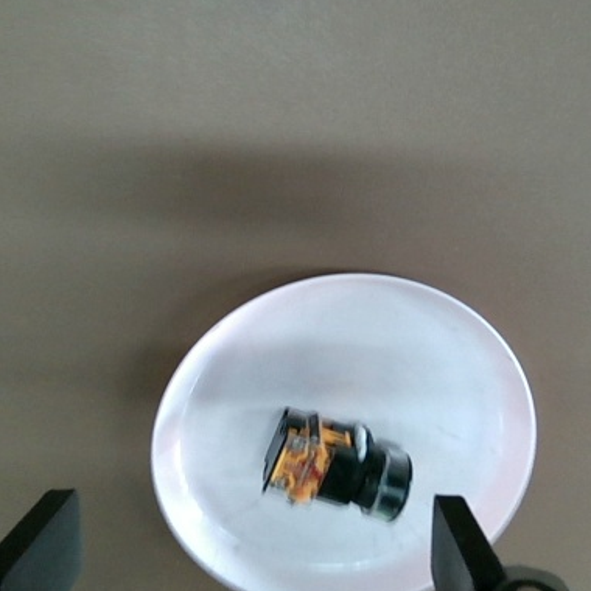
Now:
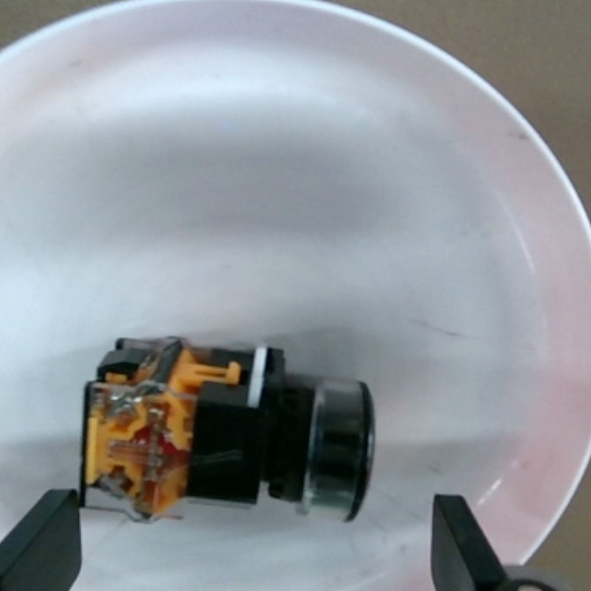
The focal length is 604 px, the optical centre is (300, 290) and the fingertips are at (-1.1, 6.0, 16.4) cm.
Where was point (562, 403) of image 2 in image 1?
[505, 478]
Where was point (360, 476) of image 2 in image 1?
[401, 503]
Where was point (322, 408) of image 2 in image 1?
[389, 465]
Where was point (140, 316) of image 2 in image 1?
[298, 398]
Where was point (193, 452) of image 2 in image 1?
[325, 475]
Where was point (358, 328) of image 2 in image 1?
[407, 425]
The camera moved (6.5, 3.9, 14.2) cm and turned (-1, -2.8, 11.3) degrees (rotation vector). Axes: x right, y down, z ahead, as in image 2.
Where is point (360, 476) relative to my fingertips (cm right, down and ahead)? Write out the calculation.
Same point in image 1: (401, 503)
Lens distortion: small
With the camera's turn undone = (401, 503) rotated by (1, 2.8, -11.3) degrees = (470, 467)
Shift in x = 470 − 360 = 110 px
Pixels from centre = 470 − 300 = 170 px
Depth = (focal length × move right − pixels from centre × move ahead) ÷ shift = (604 × 6.5 − 170 × 14.2) ÷ 110 = (3926 − 2414) ÷ 110 = 1512 ÷ 110 = 13.7 cm
Right of the camera = (x − centre x) × depth ÷ focal length = (360 − 300) × 13.7 ÷ 604 = 1.4 cm
Down from the camera = (y − centre y) × depth ÷ focal length = (476 − 290) × 13.7 ÷ 604 = 4.2 cm
Offset = (right, down, depth) − fingertips = (1.4, 4.2, 13.7) − (-1.1, 6.0, 16.4) = (2.5, -1.8, -2.7) cm
Between the fingers? no
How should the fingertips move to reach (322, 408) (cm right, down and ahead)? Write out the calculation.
Same point in image 1: (389, 465)
Lens distortion: small
With the camera's turn undone = (389, 465) rotated by (1, 2.8, -11.3) degrees = (451, 432)
Shift in x = 451 − 322 = 129 px
Pixels from centre = 451 − 300 = 151 px
Depth = (focal length × move right − pixels from centre × move ahead) ÷ shift = (604 × 6.5 − 151 × 14.2) ÷ 129 = (3926 − 2144.2) ÷ 129 = 1781.8 ÷ 129 = 13.8 cm
Right of the camera = (x − centre x) × depth ÷ focal length = (322 − 300) × 13.8 ÷ 604 = 0.5 cm
Down from the camera = (y − centre y) × depth ÷ focal length = (408 − 290) × 13.8 ÷ 604 = 2.7 cm
Offset = (right, down, depth) − fingertips = (0.5, 2.7, 13.8) − (-1.1, 6.0, 16.4) = (1.6, -3.3, -2.6) cm
Between the fingers? no
